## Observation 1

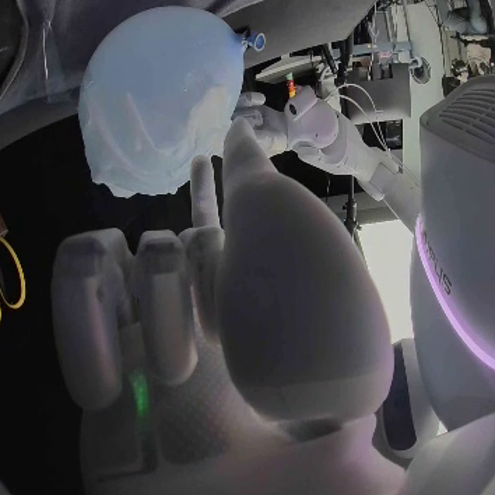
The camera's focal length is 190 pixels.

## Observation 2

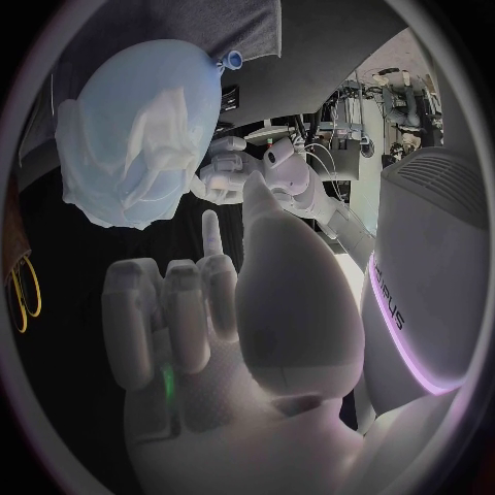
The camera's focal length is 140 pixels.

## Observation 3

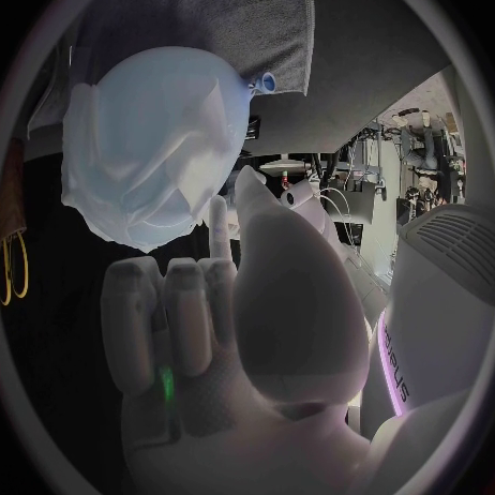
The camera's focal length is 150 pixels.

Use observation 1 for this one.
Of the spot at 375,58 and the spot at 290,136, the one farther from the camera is the spot at 375,58.
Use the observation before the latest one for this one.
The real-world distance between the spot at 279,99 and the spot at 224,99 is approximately 174 mm.
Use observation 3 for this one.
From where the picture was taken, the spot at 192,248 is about 1108 mm away.
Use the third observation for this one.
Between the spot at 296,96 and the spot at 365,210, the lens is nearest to the spot at 296,96.
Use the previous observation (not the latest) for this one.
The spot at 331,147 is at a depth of 925 mm.
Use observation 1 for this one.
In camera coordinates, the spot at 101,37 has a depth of 105 mm.
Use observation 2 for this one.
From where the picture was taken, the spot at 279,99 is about 323 mm away.
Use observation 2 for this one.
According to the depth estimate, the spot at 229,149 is 216 mm from the camera.
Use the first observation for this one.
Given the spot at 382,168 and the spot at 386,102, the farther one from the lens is the spot at 386,102.
